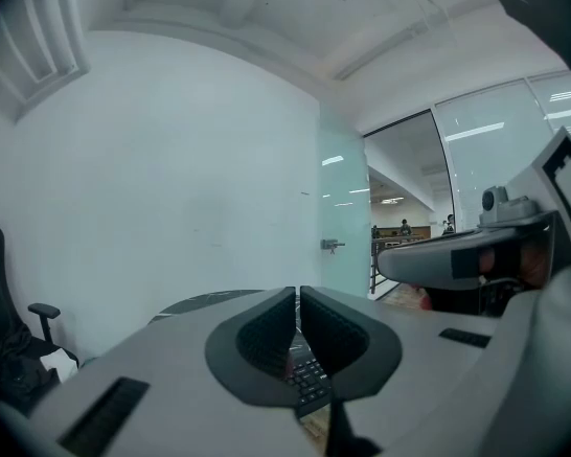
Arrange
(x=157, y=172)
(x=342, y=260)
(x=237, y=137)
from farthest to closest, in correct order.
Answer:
(x=342, y=260) > (x=237, y=137) > (x=157, y=172)

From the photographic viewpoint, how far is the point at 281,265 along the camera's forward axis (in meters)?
1.155

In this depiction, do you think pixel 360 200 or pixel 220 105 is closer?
pixel 220 105

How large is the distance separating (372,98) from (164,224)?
2.740 meters

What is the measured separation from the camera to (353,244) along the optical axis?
1.556m

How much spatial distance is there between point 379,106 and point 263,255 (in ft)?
7.769

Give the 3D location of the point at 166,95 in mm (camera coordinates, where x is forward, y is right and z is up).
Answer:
(694, -808, 844)

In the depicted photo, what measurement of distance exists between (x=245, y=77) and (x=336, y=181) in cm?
128.8

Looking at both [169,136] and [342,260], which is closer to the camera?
[169,136]

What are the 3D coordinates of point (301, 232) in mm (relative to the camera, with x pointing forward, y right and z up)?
(1262, 129, -35)

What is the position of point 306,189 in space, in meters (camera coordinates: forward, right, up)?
(1.307, 0.181, 0.330)

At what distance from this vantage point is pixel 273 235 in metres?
1.133

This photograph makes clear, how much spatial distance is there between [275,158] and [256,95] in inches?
23.17

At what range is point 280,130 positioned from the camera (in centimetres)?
117.2

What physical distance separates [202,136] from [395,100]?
228.6 cm

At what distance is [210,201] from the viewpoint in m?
0.907

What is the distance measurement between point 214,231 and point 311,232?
0.750m

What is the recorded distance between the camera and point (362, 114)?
1759mm

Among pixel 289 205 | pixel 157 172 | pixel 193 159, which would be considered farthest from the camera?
pixel 289 205

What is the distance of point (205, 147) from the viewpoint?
34.40 inches

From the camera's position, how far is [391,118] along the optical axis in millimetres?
1470

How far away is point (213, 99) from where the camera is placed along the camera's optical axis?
2.847ft

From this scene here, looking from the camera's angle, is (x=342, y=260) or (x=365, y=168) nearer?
(x=342, y=260)
